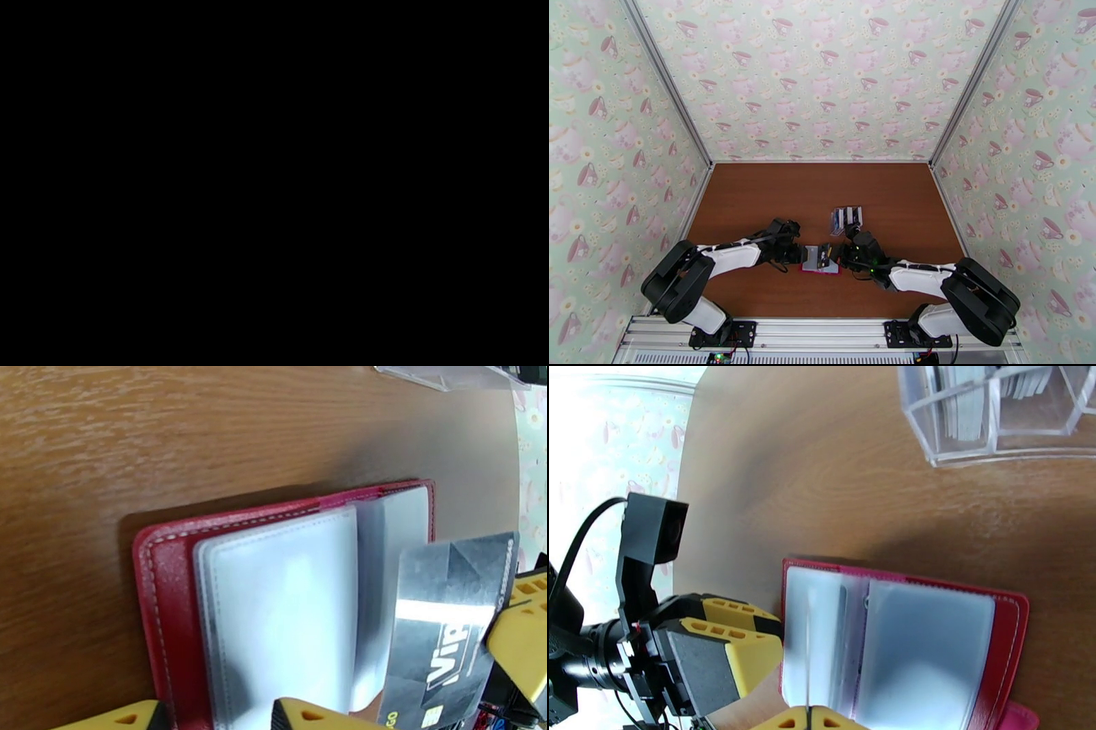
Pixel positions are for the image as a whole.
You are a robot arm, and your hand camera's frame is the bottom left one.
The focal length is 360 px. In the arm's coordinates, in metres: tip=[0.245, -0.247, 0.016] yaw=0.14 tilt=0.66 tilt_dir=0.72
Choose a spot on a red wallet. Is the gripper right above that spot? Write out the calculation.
Red wallet: at (163, 604)
Where the gripper would land: (232, 707)
Offset right in the image ≈ -0.016 m
Offset up in the image ≈ 0.032 m
Image right, in the arm's axes = (cos(yaw), sin(yaw)) = (cos(0.14), sin(0.14)) = (0.990, 0.140)
Image up, in the arm's axes = (-sin(yaw), cos(yaw)) = (-0.140, 0.990)
Move = offset right × image right + offset up × image up = -0.016 × (0.990, 0.140) + 0.032 × (-0.140, 0.990) = (-0.020, 0.029) m
Goal = tip + move = (0.245, -0.247) + (-0.020, 0.029) = (0.225, -0.218) m
Length of the move = √((-0.020)² + 0.029²) = 0.035 m
Lined up (within 0.02 m)? 0.035 ≥ 0.02, so no
